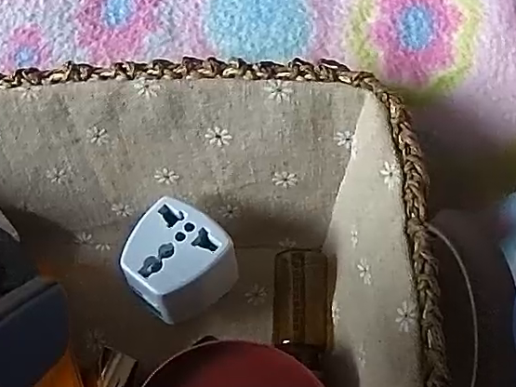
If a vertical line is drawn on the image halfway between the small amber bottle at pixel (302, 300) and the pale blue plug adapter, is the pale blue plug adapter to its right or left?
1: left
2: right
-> 1
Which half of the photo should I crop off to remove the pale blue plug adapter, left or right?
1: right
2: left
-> 2
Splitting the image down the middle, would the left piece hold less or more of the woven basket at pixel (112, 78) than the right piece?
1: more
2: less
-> 1
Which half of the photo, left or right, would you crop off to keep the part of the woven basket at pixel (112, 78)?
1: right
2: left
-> 1
